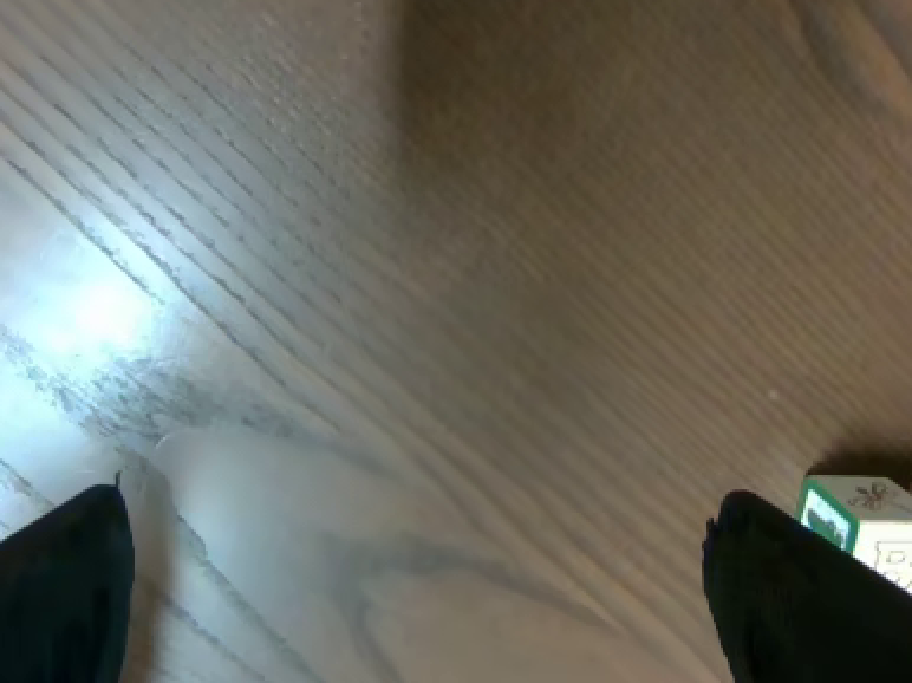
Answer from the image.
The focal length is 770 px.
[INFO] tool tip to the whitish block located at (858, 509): 21.0 cm
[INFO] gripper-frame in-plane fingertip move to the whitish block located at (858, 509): 14.1 cm to the right, 10.7 cm down
